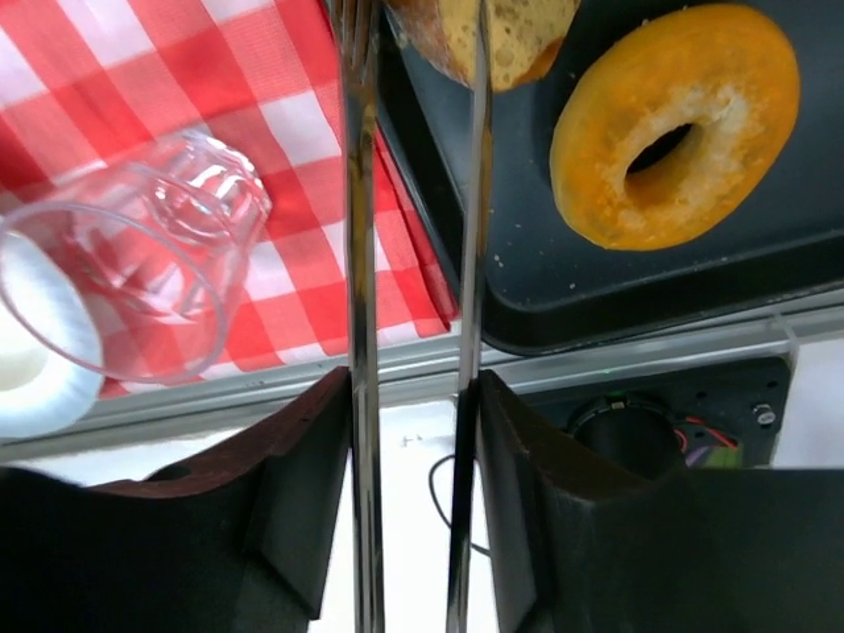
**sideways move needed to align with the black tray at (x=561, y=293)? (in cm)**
Right 7.5 cm

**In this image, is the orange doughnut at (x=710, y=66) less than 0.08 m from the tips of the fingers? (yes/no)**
No

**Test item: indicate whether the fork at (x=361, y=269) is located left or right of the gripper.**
Left

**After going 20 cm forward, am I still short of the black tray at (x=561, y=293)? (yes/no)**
No

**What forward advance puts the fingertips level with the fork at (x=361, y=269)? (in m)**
0.019 m

